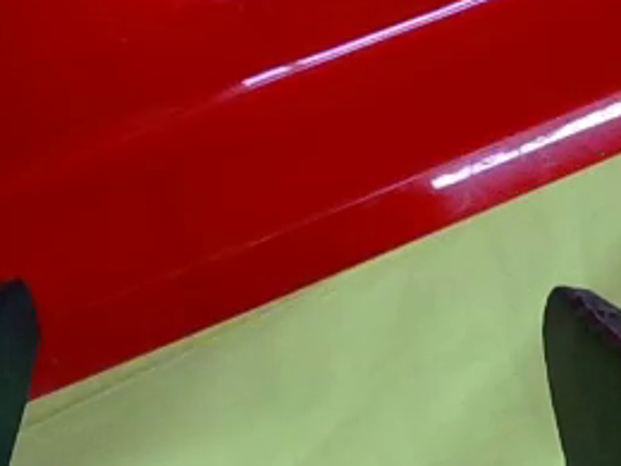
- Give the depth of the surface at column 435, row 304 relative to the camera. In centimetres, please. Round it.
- 27 cm
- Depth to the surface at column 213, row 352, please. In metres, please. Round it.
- 0.25 m
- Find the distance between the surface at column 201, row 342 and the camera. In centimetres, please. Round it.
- 25 cm
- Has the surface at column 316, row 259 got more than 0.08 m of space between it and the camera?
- Yep
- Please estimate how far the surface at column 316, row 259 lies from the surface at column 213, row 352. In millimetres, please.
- 93 mm
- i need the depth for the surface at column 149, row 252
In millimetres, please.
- 172 mm
